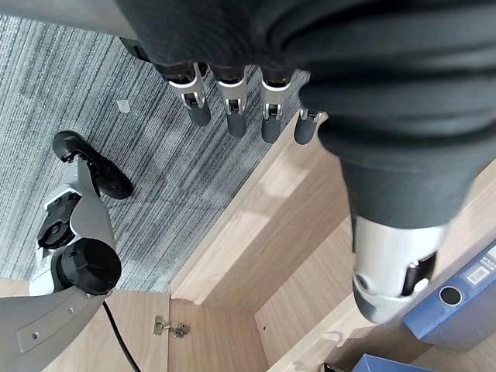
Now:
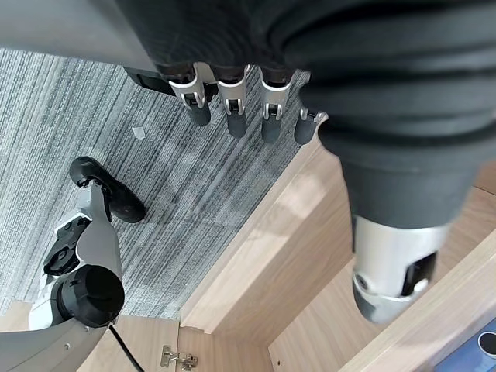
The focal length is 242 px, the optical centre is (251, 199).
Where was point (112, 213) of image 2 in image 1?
[100, 189]
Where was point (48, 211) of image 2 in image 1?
[31, 187]
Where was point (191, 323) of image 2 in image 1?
[182, 295]
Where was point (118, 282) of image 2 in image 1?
[114, 254]
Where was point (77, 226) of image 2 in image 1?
[67, 201]
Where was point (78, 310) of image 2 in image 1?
[79, 278]
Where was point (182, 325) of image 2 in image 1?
[172, 297]
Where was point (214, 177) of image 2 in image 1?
[202, 154]
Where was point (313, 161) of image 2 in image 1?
hidden
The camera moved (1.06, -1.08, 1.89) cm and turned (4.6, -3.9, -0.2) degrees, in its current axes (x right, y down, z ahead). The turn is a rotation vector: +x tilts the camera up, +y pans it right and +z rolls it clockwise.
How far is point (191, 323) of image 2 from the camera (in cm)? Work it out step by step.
In image 1: (182, 295)
Lens distortion: small
With the camera's turn undone = (182, 295) rotated by (-4.6, 3.9, 0.2) degrees = (197, 316)
Parallax in y = 316 - 323 = -7 px, too small to triangulate
Depth by eye: about 71.0 cm
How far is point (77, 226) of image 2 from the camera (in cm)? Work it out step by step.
In image 1: (67, 201)
Lens distortion: small
With the camera's turn undone = (67, 201) rotated by (-4.6, 3.9, 0.2) degrees = (91, 219)
Parallax in x = 91 - 77 = 14 px
Pixels from centre = 91 - 251 = -160 px
Depth = (focal length * move right - pixels from centre * move ahead) / parallax = (242 * 1.06 - (-160) * 1.89) / 14 = (256.52 - (-302.4)) / 14 = 558.92 / 14 = 39.9 cm
